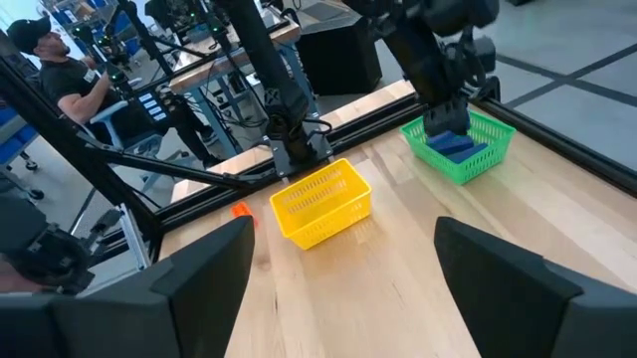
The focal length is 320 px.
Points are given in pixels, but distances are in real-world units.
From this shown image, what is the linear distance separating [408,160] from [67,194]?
12.849ft

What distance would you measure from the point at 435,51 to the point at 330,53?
2303 millimetres

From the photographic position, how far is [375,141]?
2.235 ft

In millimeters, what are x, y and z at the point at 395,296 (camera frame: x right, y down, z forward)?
(100, 153, 411)

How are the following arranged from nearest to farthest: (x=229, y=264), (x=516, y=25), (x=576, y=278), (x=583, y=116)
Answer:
(x=576, y=278) → (x=229, y=264) → (x=583, y=116) → (x=516, y=25)

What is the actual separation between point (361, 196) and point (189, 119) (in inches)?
71.05

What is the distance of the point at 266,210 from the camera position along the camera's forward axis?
2.086ft

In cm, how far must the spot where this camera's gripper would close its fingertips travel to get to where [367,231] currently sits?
40.9

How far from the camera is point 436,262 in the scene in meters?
0.43

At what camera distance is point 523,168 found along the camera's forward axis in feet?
1.61

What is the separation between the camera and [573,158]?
463mm

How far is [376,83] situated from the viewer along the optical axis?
275.6 cm

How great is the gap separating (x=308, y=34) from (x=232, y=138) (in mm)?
1117

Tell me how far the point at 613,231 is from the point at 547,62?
237.4cm

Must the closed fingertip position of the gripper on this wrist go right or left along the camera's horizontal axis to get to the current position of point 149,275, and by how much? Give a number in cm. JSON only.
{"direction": "left", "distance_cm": 4.5}

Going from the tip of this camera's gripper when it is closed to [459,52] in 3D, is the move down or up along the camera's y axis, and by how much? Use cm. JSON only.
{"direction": "up", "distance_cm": 18.9}

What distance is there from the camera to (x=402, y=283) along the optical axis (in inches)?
16.54

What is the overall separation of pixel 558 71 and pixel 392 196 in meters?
2.23

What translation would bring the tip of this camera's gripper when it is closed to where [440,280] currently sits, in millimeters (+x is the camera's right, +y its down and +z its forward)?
(144, 113, 296)

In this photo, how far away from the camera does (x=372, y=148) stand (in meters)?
0.67

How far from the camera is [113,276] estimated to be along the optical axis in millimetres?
645

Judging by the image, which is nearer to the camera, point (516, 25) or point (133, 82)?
point (133, 82)

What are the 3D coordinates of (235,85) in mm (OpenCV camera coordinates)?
(-774, -866, 3034)

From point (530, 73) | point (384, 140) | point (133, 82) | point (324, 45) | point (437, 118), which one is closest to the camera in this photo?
point (437, 118)

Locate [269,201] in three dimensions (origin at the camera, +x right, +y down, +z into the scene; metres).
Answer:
(-0.098, 0.050, 0.656)

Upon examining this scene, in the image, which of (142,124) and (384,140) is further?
(142,124)

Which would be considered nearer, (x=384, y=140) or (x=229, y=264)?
(x=229, y=264)
